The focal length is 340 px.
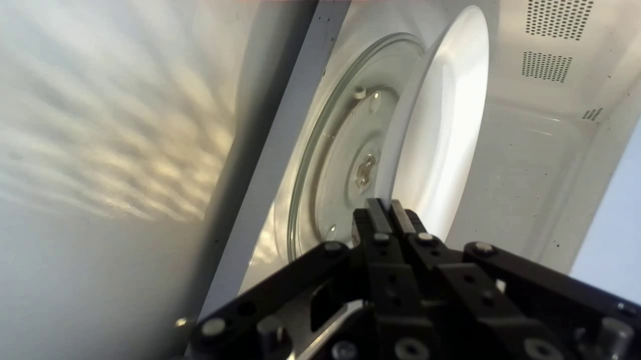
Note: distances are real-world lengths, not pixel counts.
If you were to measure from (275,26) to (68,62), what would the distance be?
0.14 metres

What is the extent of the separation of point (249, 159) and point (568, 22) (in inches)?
10.56

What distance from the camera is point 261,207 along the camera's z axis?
0.26 metres

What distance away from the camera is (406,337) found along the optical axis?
74mm

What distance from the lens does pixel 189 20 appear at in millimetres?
197

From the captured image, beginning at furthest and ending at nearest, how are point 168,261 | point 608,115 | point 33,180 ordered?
point 608,115
point 168,261
point 33,180

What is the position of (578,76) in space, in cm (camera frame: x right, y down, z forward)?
(24.8, -9.7, 32.4)

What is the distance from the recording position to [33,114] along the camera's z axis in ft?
0.50

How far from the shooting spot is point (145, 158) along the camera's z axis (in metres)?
0.20

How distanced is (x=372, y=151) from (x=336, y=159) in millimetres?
66

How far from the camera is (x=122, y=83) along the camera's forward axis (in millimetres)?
179

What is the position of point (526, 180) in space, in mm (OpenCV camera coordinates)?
(251, 1, 408)

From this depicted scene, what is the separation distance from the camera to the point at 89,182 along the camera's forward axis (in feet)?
0.60

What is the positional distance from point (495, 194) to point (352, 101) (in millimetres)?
252

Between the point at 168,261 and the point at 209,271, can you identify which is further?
the point at 209,271

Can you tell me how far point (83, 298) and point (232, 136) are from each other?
138 mm

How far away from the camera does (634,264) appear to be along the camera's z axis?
157mm

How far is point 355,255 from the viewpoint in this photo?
12.2 cm

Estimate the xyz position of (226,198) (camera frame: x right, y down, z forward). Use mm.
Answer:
(-71, 15, 273)

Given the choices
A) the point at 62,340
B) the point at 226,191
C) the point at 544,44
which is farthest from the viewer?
the point at 544,44

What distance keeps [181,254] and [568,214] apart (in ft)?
1.27

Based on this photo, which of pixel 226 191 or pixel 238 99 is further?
pixel 226 191
